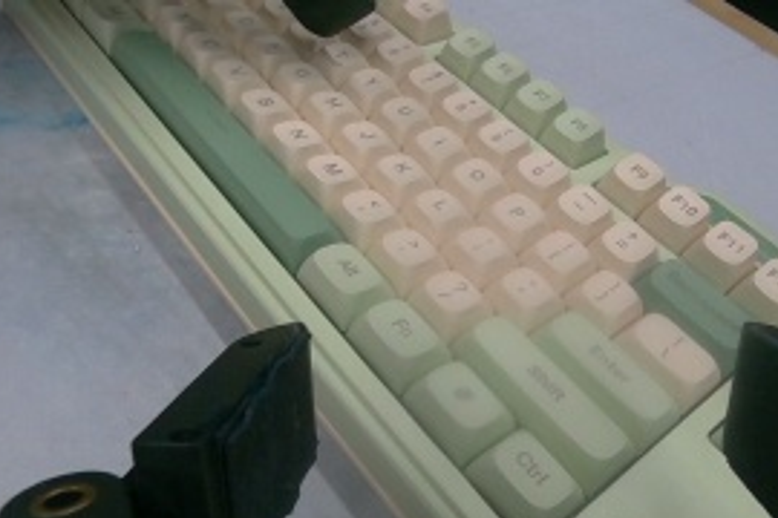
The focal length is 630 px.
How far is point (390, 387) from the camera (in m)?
0.15
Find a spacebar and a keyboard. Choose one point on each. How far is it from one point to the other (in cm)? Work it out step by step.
Spacebar: at (263, 194), depth ≈ 17.5 cm
Keyboard: at (410, 208), depth ≈ 18.5 cm
Difference in the image plane ≈ 4.0 cm
Depth difference = 18.5 − 17.5 = 1.0 cm
Distance = √(difference in the image plane² + depth difference²) = √(4.0² + 1.0²) = 4.1 cm
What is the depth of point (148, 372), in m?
0.17
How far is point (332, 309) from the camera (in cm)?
16.2
